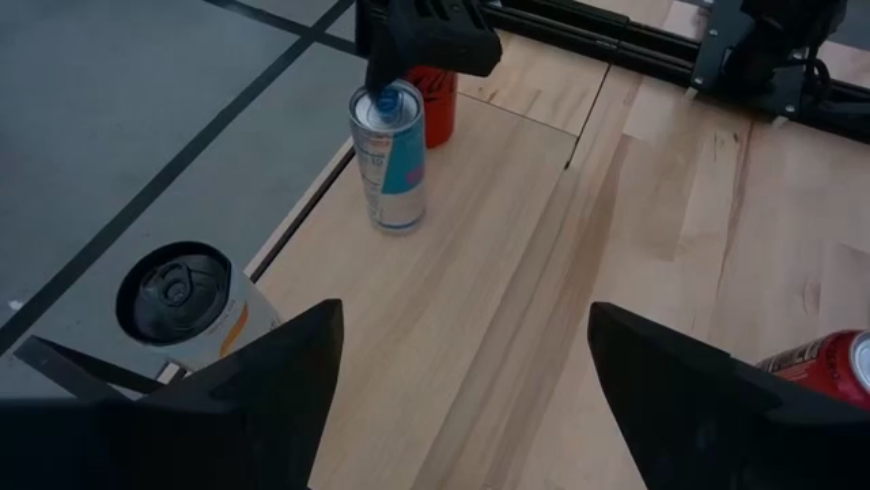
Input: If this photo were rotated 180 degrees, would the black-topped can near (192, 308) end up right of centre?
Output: yes
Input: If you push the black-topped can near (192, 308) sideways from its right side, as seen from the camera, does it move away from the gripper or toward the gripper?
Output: away from the gripper
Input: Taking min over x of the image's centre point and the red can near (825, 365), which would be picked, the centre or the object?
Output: the centre
